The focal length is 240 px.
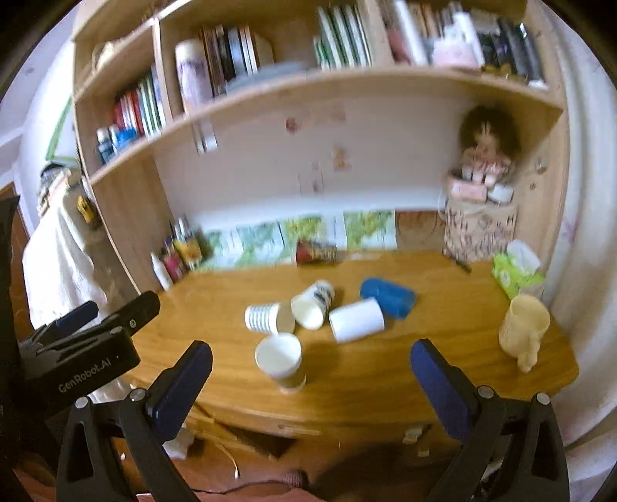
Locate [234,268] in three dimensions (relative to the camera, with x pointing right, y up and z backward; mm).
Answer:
(-249, 13, -733)

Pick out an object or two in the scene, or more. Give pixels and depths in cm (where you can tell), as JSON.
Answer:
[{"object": "blue cup", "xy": [387, 297], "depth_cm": 42.7}, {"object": "plain white cup", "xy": [357, 320], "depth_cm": 40.2}, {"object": "cream mug", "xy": [523, 329]}]

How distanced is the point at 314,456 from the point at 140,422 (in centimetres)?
103.6

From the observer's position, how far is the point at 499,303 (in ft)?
1.332

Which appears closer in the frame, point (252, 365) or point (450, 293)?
point (252, 365)

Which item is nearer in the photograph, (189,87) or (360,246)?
(189,87)

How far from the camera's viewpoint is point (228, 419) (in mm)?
415

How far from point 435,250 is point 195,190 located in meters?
0.788

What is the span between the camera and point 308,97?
50.2cm

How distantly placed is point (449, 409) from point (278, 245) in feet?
2.442

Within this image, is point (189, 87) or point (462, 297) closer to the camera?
point (189, 87)

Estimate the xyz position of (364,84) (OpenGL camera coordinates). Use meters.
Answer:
(0.096, 0.350, -0.331)

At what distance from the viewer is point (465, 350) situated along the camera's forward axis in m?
0.344

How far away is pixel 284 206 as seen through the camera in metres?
0.701

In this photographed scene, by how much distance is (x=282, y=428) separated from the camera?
393 millimetres

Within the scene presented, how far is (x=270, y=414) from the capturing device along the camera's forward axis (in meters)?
0.326

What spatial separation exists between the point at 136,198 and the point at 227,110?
0.479 meters

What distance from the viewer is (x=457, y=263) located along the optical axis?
1.785 ft
